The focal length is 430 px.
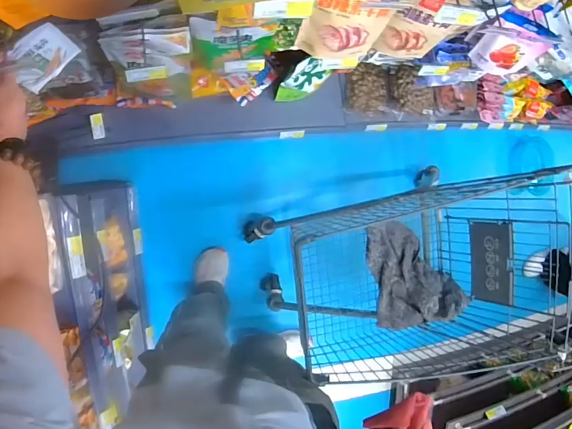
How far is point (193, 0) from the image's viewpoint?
1.514 feet

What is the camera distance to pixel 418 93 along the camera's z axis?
140.0 cm

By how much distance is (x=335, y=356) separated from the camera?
1.091 meters

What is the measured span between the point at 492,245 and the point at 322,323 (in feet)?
1.758

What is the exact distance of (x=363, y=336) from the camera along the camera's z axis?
46.24 inches

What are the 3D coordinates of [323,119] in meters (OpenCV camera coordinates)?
(0.134, -0.318, 1.426)

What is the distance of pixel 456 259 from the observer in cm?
124.6

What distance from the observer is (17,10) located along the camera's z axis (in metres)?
0.416

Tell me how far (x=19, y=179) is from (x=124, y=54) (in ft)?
1.730

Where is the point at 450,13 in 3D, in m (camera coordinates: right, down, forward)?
(0.282, -0.312, 0.603)

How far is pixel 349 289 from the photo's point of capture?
1.232 metres

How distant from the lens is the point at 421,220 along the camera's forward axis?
1.320 m

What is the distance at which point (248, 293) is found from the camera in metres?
1.605

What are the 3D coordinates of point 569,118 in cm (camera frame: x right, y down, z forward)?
(132.6, -40.9, 160.2)
